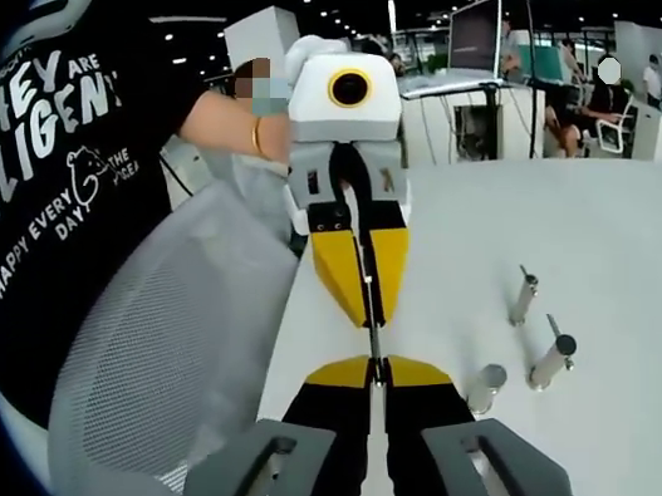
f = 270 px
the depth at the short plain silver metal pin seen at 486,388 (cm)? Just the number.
13.1
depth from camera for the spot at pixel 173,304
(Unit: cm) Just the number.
24.6
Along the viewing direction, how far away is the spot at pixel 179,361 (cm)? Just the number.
22.8
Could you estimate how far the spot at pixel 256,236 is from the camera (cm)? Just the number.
36.2
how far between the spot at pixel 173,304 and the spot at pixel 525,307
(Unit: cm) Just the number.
35.1
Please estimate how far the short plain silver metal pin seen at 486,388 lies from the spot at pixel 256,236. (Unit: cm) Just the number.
32.3
